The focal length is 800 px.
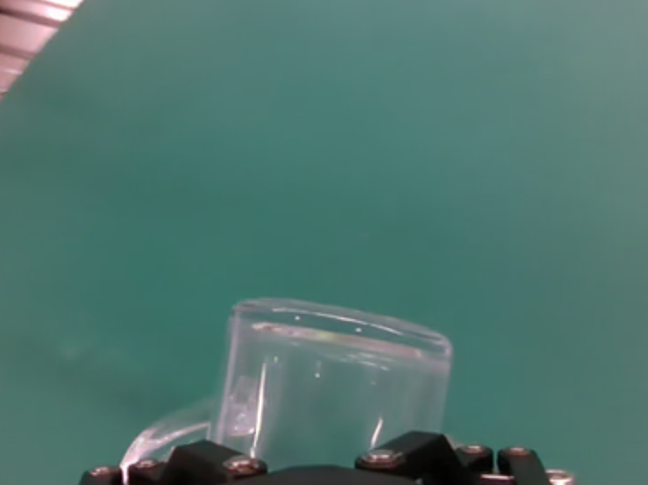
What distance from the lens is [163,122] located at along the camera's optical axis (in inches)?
22.78

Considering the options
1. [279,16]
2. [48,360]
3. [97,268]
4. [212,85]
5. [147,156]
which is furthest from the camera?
[279,16]

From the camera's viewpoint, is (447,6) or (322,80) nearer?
(322,80)

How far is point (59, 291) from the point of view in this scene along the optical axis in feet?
1.635

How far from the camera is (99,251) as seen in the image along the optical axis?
0.516 meters

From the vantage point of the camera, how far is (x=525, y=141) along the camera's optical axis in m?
0.572

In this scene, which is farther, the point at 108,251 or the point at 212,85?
the point at 212,85

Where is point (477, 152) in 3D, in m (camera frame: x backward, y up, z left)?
(-0.566, 0.064, -0.109)

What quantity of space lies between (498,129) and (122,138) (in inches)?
10.67

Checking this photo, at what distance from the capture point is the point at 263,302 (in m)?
0.492

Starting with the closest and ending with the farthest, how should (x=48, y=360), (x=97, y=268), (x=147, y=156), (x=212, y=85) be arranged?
(x=48, y=360) < (x=97, y=268) < (x=147, y=156) < (x=212, y=85)

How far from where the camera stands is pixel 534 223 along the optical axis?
1.743 feet

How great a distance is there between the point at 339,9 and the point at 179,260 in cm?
26.6

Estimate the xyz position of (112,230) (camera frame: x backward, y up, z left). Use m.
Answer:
(-0.526, 0.008, 0.140)

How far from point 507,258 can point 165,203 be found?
23.0 cm

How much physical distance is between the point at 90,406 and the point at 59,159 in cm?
19.0

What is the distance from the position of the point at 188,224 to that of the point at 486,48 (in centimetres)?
27.7

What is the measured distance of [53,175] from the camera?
550mm

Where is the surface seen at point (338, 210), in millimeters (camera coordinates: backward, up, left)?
(-536, 21, -10)

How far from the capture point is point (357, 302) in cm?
49.6

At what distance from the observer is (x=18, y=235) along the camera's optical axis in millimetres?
522

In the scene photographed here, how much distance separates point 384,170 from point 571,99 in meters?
0.158

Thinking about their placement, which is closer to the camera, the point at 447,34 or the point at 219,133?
the point at 219,133
